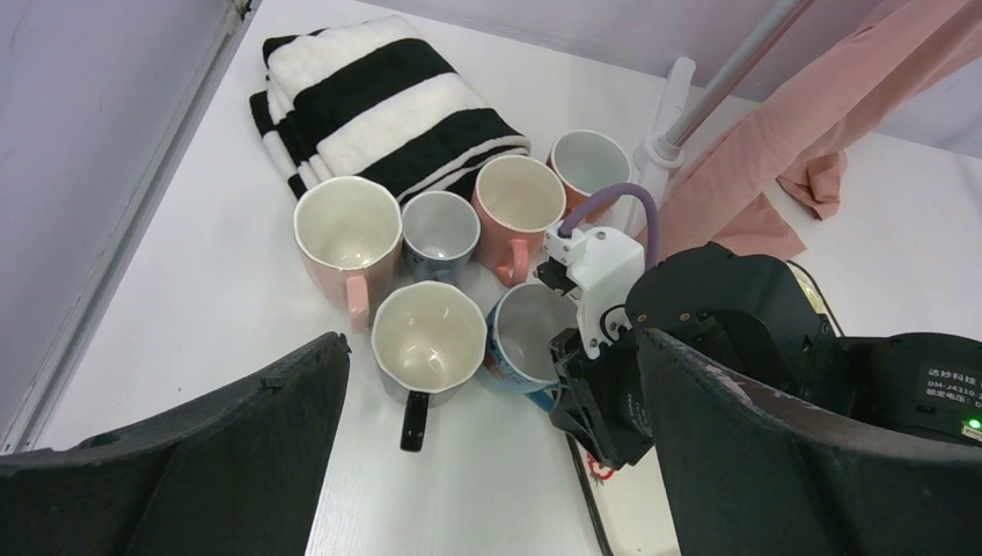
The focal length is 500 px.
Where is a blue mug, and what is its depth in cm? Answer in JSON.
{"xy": [533, 313], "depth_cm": 43.1}
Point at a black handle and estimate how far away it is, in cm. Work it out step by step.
Pixel: (417, 404)
Edges: (409, 450), (419, 392)
Size in the image = √((419 - 409)² + (450 - 392)²) = 59 px
Actual size ≈ 3.9 cm
Depth = focal length × actual size / size in the image = 500 × 3.9 / 59 = 33.1 cm
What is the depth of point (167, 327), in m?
0.428
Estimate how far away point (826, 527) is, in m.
0.065
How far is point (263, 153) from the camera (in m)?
0.520
